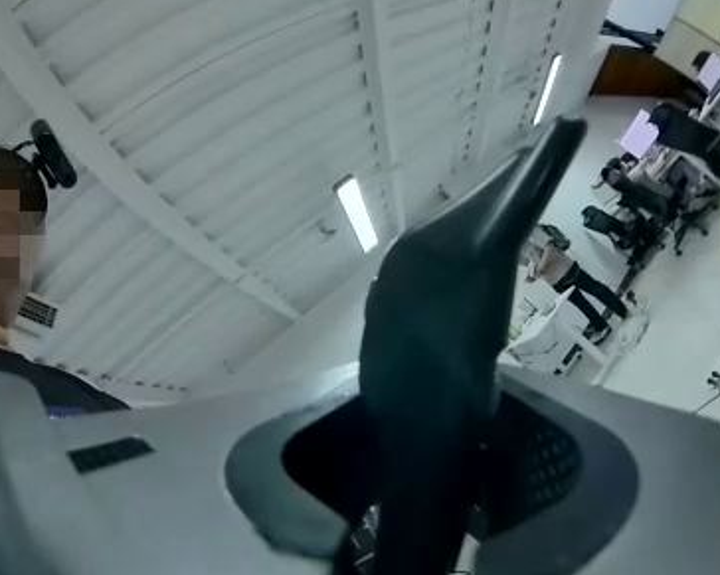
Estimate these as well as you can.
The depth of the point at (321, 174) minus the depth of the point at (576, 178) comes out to -1.0 metres.
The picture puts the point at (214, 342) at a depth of 3.5 metres.
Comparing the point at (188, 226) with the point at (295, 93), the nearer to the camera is the point at (295, 93).
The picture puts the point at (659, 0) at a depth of 2.4 metres.
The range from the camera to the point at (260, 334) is 3.9 metres.
